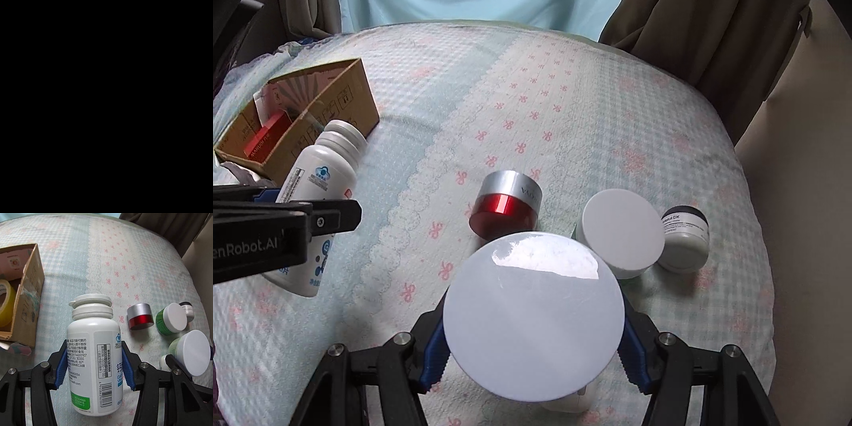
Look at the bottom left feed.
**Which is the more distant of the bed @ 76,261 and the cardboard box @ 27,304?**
the bed

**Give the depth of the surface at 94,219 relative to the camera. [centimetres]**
~36.1 cm

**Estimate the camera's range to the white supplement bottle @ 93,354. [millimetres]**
~80 mm

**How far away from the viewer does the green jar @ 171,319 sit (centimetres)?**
~22.2 cm

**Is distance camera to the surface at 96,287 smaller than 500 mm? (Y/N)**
Y

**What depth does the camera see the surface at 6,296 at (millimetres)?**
~150 mm

